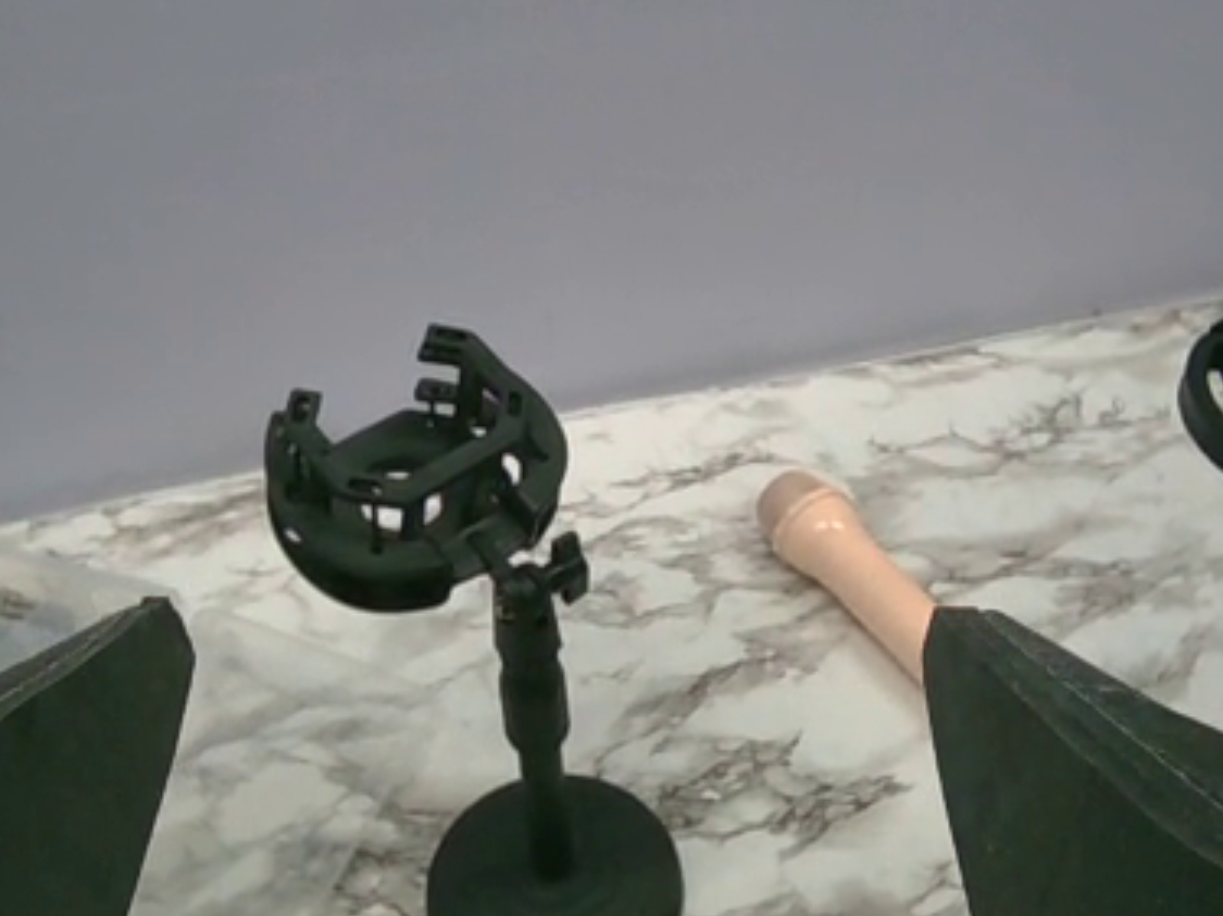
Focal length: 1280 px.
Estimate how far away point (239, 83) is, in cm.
64.9
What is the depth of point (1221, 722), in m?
0.614
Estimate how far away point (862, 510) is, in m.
0.742
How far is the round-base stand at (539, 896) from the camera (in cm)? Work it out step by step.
Physical span ≈ 10.6 cm
Edge pixels: (427, 909), (680, 881)
Span in the image = √((680 - 427)² + (909 - 881)²) = 255 px
Distance from the camera = focal length · physical span / span in the image = 1280 · 10.6 / 255 = 53.2 cm
